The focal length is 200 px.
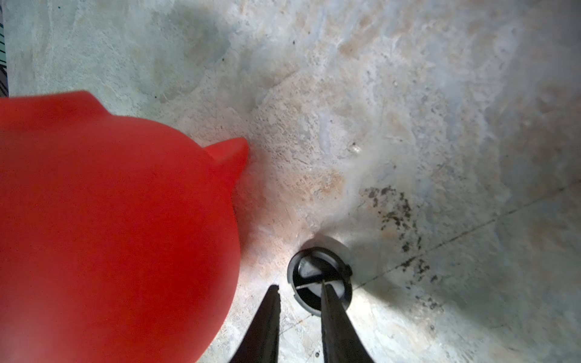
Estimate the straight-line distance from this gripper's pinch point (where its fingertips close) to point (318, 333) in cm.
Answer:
4.4

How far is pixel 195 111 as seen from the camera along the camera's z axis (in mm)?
135

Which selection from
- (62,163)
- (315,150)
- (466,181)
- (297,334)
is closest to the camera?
(62,163)

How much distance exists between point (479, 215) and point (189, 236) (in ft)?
0.365

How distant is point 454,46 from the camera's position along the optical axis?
0.248 feet

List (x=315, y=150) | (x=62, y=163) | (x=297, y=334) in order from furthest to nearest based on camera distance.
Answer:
1. (x=297, y=334)
2. (x=315, y=150)
3. (x=62, y=163)

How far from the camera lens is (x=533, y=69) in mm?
68

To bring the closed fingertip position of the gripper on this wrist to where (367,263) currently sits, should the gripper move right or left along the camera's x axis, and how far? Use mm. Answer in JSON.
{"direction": "right", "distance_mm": 35}

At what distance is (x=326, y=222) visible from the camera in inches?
4.22

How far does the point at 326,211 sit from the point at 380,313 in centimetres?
5.4

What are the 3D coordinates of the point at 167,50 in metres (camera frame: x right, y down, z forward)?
(-0.087, -0.082, 0.138)

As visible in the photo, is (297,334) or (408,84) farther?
(297,334)

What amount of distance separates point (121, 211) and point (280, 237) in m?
0.077

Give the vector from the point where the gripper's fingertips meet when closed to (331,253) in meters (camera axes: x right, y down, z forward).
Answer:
(0.018, -0.015, 0.010)

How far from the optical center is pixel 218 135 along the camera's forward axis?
12.9 centimetres

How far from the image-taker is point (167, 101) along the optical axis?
14.6cm

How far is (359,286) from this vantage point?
0.105 m

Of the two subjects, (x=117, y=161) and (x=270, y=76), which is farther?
(x=270, y=76)

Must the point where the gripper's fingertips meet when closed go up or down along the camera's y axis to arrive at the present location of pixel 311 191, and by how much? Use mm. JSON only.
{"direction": "up", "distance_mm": 44}

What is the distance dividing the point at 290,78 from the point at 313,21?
0.025 metres

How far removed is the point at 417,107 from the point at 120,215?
0.363 ft

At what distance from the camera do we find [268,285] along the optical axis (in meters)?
0.131

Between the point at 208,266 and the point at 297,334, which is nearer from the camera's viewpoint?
the point at 208,266

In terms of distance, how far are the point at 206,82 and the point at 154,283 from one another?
10.8cm

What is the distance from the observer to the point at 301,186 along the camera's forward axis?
0.110 meters

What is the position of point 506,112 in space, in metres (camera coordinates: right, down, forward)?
(0.075, -0.022, 0.072)

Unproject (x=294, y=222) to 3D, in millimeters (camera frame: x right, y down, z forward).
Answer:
(0, 23, 115)
